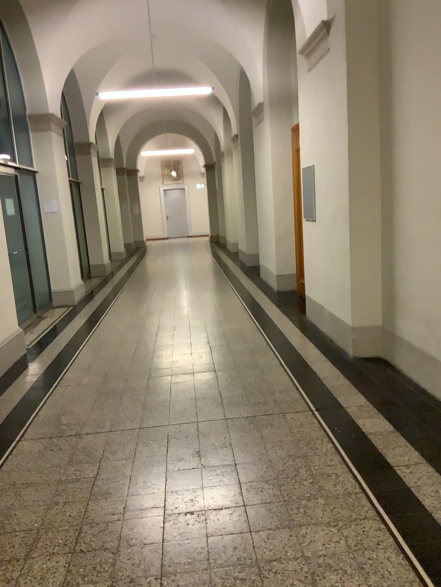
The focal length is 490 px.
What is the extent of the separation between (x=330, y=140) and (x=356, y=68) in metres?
0.69

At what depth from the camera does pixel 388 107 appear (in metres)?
3.94

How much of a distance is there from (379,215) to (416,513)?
2.65m

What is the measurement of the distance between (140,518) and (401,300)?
266 cm

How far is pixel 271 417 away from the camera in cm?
338

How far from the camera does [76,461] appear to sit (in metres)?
2.94

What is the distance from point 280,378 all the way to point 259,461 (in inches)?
52.1

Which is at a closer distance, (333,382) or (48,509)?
(48,509)

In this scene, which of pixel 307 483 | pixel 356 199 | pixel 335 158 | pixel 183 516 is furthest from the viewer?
pixel 335 158

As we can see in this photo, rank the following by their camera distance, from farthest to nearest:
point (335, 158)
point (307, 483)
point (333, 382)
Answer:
point (335, 158) > point (333, 382) > point (307, 483)

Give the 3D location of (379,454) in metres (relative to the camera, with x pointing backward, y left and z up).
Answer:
(-2.79, -0.91, -0.95)

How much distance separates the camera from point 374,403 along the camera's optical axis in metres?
3.45

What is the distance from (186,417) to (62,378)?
1.52 m

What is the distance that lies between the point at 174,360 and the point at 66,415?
1347 millimetres

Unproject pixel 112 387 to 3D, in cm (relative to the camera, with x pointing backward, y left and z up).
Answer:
(-412, 90, -85)

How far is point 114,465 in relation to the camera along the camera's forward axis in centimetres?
287

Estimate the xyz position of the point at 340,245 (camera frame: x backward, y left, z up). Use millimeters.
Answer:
(-4676, -1151, 399)

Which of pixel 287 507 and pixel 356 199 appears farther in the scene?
pixel 356 199

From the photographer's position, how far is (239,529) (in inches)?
88.4

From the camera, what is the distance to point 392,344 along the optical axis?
4.18 metres

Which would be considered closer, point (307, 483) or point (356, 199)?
point (307, 483)

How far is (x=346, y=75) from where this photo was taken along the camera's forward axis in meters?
4.12

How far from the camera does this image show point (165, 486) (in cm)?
263
